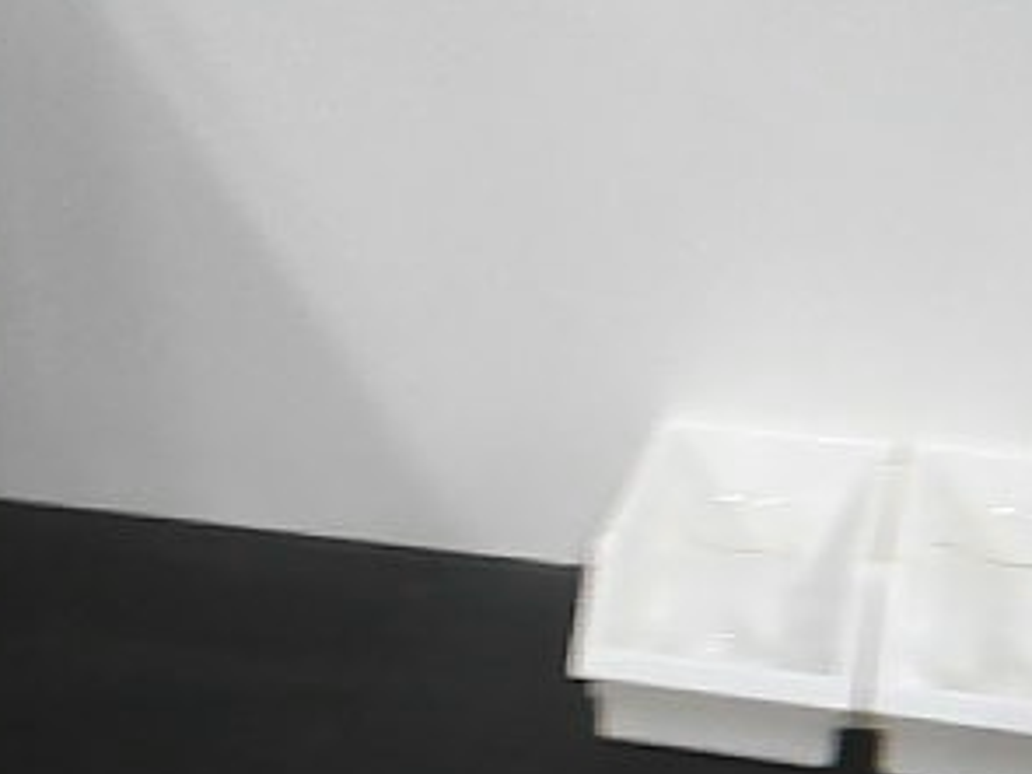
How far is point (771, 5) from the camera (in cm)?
100.9
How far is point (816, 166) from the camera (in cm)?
103.9
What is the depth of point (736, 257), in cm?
107.2
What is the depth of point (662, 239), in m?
1.08
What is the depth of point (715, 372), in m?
1.11
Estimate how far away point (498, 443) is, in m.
1.17
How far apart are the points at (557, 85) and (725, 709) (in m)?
0.40
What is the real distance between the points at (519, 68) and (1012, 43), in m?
0.29
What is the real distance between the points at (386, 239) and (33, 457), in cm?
34.1
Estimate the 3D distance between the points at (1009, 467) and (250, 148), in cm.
53.1
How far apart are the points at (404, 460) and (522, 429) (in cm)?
9.1
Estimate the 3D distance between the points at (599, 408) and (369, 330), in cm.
16.6
